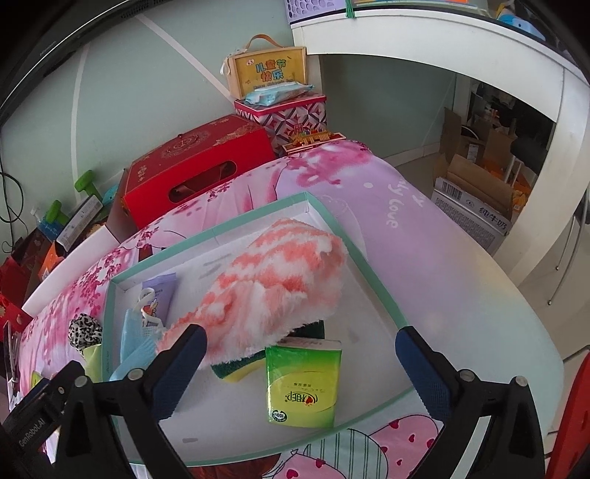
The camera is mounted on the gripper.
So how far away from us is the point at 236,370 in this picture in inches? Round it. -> 6 in
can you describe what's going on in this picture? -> a black gripper is reaching over a shallow white tray with a green rim, which holds a fluffy pink and white cloth, a green pack and a few other small things. the tray sits on a table with a pink floral cover, with a red box and other clutter behind it. there's a white curved desk and some cardboard boxes on the right.
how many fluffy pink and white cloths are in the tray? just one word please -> one
